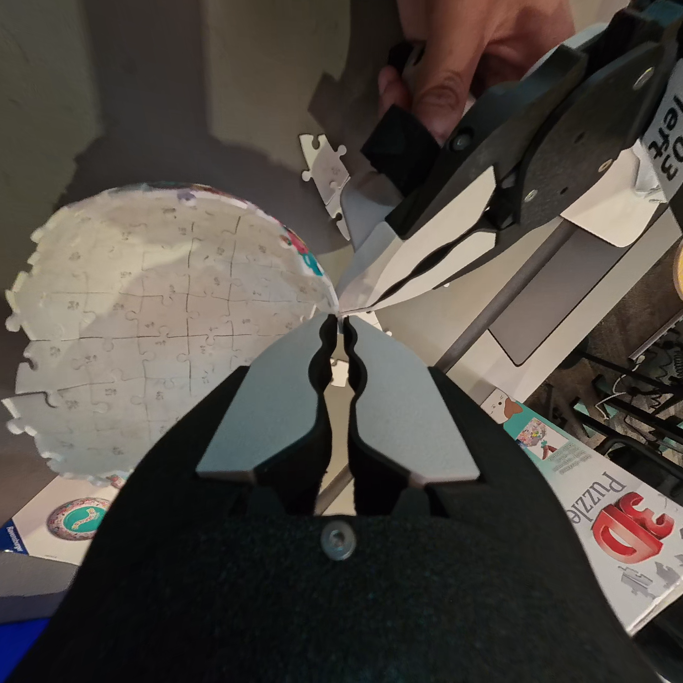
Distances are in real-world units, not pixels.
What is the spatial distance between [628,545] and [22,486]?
0.45 meters

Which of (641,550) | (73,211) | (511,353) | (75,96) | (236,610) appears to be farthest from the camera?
(511,353)

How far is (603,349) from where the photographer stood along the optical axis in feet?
5.64

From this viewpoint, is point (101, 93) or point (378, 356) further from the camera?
point (101, 93)

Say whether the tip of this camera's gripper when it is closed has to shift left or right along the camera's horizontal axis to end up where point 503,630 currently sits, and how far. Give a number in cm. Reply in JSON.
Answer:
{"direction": "right", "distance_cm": 2.3}

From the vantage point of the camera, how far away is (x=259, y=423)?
0.07 m

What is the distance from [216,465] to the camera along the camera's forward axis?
6.4cm

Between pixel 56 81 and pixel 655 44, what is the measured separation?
23.6 centimetres

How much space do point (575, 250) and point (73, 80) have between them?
0.41 m

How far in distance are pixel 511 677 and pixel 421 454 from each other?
0.04 m

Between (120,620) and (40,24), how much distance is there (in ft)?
0.73

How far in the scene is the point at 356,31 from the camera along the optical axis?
0.17 m

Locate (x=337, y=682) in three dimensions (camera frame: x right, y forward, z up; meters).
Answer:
(-0.001, 0.036, -0.043)

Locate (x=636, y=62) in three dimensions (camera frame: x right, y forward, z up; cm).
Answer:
(9.2, 9.0, 8.7)

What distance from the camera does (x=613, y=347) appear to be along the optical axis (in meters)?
1.74

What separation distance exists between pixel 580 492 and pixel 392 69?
35.0 centimetres

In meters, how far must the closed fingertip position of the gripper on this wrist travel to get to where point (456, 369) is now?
0.22

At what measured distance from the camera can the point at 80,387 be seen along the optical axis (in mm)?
135

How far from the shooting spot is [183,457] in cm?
6.6

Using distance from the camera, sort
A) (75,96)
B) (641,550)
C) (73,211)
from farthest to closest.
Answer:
(641,550) → (75,96) → (73,211)

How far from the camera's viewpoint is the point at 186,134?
158 mm

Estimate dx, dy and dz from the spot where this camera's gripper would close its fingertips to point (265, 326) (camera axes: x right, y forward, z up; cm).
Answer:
(-5.3, 5.7, 0.0)

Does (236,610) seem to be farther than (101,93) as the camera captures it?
No

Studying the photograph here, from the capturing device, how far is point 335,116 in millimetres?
180

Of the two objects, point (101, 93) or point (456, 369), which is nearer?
point (101, 93)

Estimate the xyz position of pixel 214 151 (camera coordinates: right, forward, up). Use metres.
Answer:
(-0.073, 0.165, 0.110)

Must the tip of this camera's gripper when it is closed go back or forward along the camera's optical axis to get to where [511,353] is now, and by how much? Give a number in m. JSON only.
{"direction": "forward", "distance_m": 0.195}
